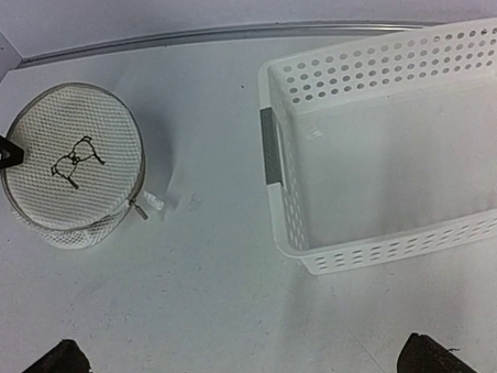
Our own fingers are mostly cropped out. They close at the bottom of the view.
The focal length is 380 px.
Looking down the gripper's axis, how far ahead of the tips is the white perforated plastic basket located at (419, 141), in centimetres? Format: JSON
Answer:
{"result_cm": 28.0}
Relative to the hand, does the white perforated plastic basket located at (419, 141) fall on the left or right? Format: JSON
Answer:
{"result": "right"}
